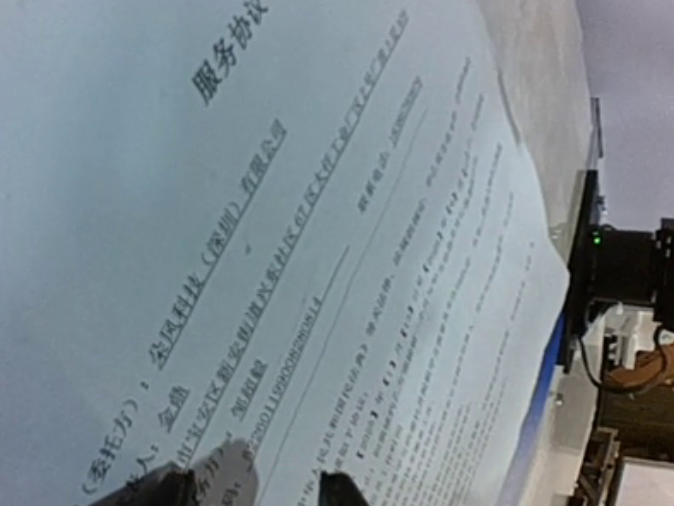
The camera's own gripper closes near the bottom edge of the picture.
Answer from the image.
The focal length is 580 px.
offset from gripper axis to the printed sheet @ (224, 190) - Left by 5 mm / up by 46 mm.
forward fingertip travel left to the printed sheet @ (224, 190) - 28 mm.
